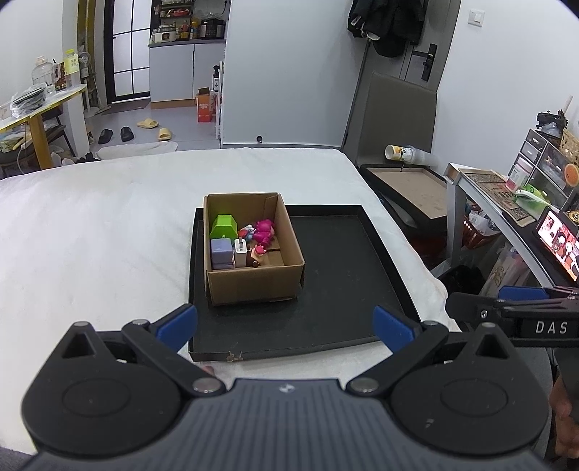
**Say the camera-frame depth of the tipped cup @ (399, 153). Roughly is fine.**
Roughly 0.98m from the viewpoint.

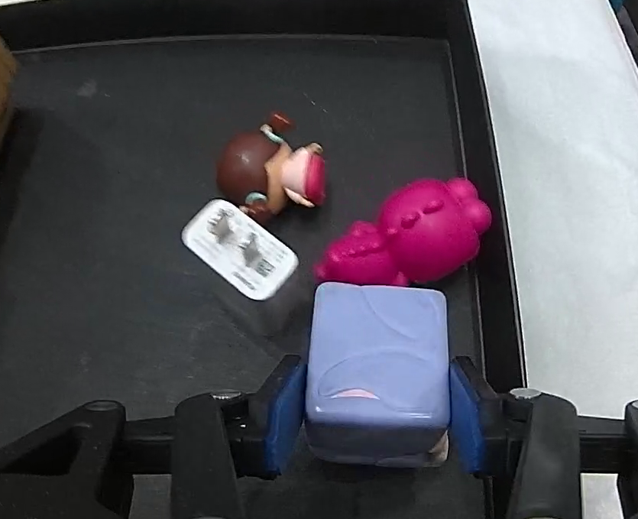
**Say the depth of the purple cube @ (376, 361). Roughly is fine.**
Roughly 0.13m from the viewpoint.

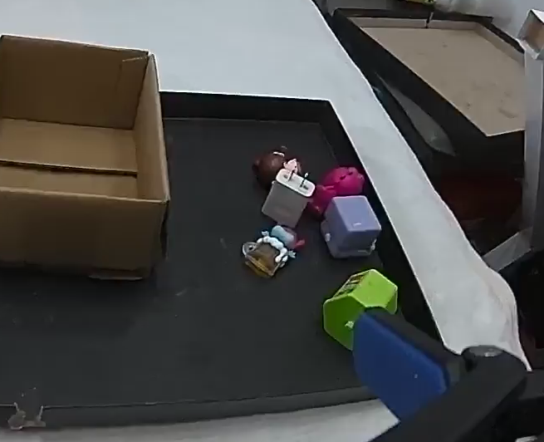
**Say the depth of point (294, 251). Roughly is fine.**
Roughly 0.57m from the viewpoint.

